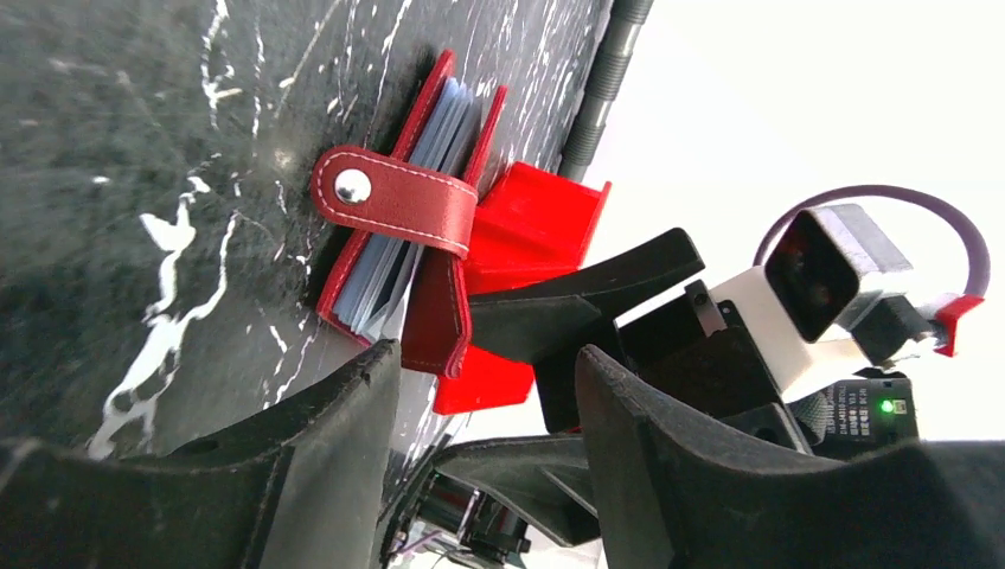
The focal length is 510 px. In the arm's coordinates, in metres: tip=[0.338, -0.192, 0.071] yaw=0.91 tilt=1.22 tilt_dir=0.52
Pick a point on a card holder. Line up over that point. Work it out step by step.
Card holder: pixel (382, 196)
Going straight down, the gripper lands at: (306, 279)
Gap right in the image: about 0.027 m
Gap up in the image: about 0.019 m
Image right, in the arm's axes = (cos(yaw), sin(yaw)) = (cos(0.91), sin(0.91)) = (0.614, 0.790)
Image up, in the arm's axes = (-sin(yaw), cos(yaw)) = (-0.790, 0.614)
Move = gap right * image right + gap up * image up = 0.027 * (0.614, 0.790) + 0.019 * (-0.790, 0.614) = (0.002, 0.033) m
Goal = tip + move = (0.338, -0.192) + (0.002, 0.033) = (0.340, -0.159) m
Distance to move = sqrt(0.002^2 + 0.033^2) = 0.033 m
Lined up before the move (within 0.02 m)? 0.033 >= 0.02, so no
